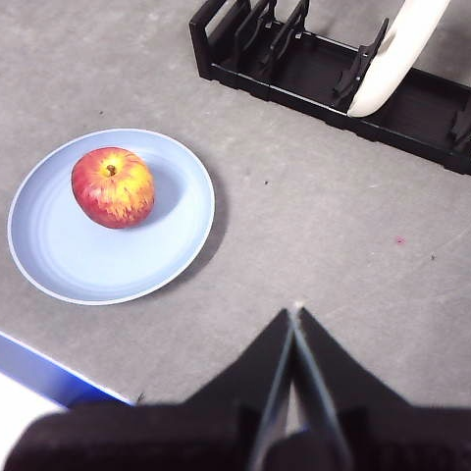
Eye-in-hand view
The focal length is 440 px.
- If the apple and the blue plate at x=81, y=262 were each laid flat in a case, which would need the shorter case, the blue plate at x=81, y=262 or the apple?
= the apple
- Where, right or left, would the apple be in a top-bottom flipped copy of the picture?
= left
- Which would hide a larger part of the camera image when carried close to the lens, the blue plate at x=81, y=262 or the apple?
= the blue plate
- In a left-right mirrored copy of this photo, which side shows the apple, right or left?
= right
